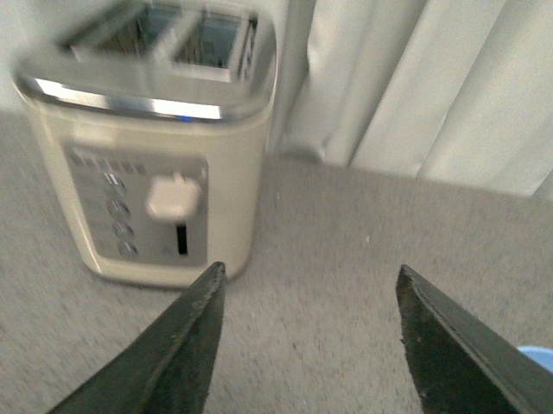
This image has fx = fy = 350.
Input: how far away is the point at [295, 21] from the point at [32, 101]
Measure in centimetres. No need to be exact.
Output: roughly 31 cm
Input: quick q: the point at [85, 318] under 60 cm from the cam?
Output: yep
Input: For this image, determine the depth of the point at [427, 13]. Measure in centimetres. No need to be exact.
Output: roughly 35 cm
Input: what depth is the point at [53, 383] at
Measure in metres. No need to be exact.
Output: roughly 0.24 m
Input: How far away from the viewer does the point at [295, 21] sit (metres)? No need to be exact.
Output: roughly 0.40 m
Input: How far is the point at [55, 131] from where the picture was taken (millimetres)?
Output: roughly 195 mm
